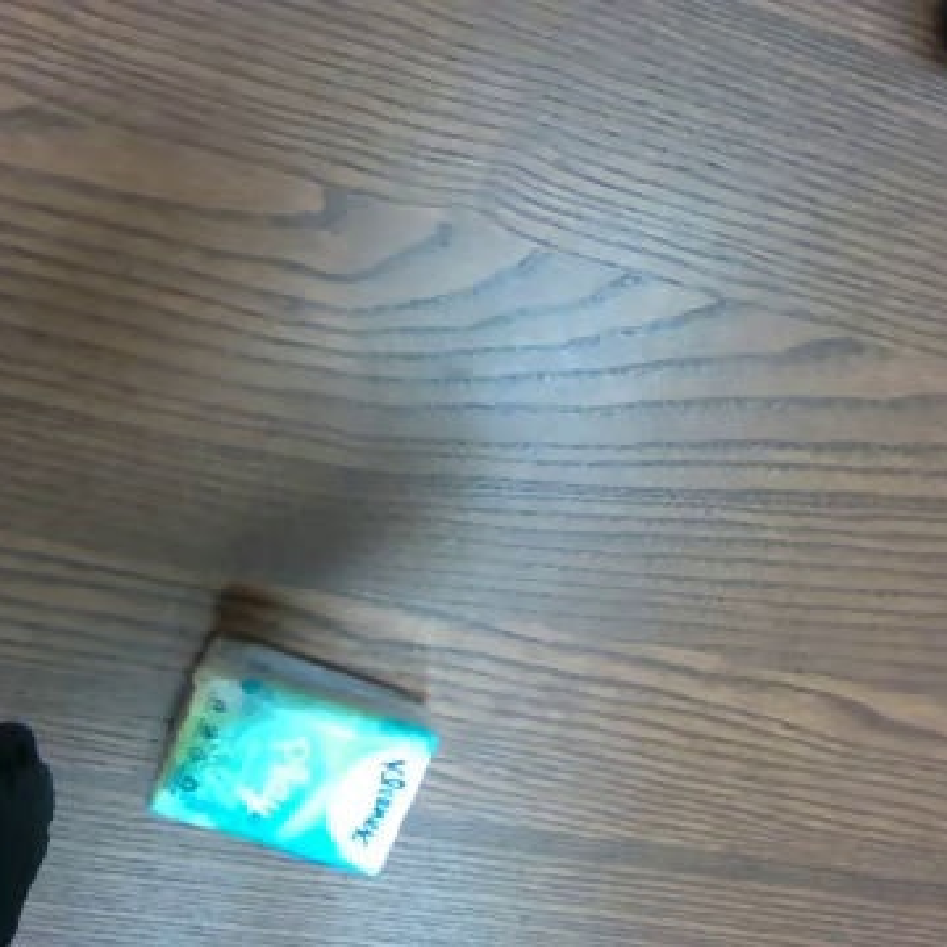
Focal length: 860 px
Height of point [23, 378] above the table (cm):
0
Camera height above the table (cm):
27
